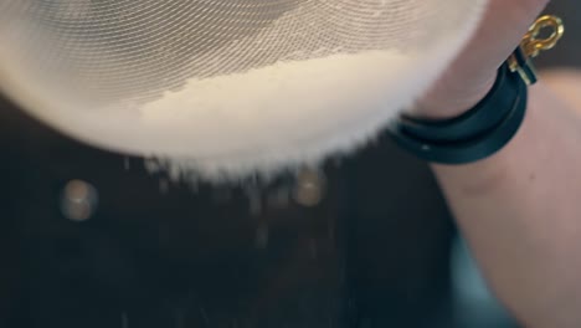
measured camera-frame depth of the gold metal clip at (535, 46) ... 43.7 cm.
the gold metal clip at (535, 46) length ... 2.5 cm.
